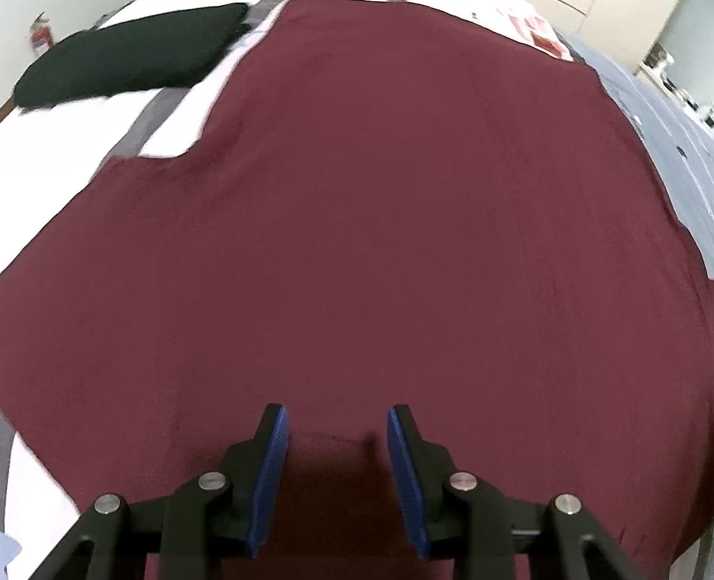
1. What's the distance from my viewpoint to point (269, 165)?
approx. 197 millimeters
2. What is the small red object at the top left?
A fire extinguisher
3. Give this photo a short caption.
Gripper above a maroon garment
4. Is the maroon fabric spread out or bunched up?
Spread out
5. So how far away from us is point (305, 125) in this picture?
approx. 216 millimeters
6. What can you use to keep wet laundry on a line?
Clothes pegs
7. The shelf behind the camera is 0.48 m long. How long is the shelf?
The shelf is 0.48 m long.
8. How far is point (575, 177) beyond point (252, 486) as seen from the camera?
approx. 142 millimeters
9. Is the maroon shirt @ (348, 265) more in the foreground than point (208, 407)?
no
